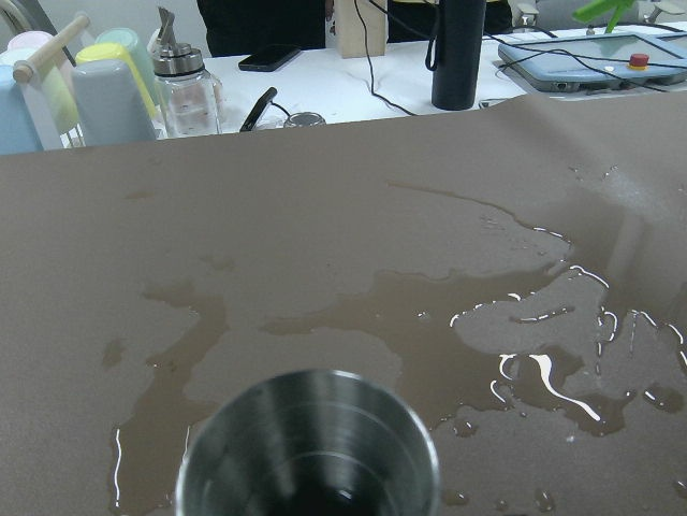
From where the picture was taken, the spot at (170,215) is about 38.3 cm away.
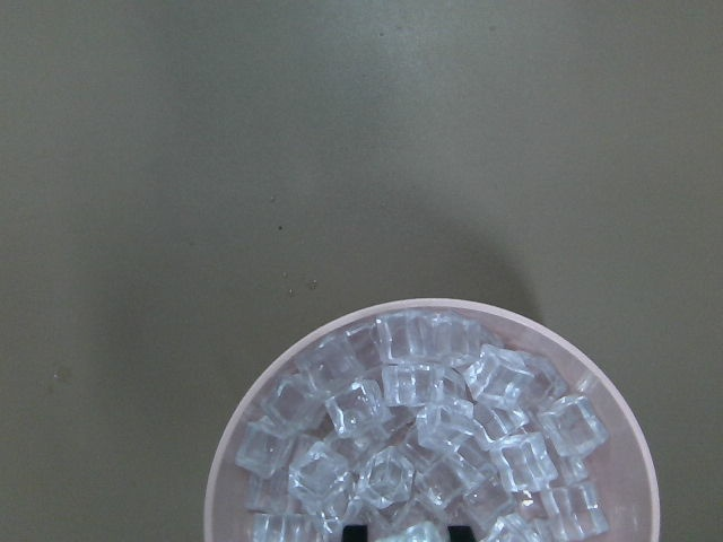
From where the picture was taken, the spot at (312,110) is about 31.7 cm away.
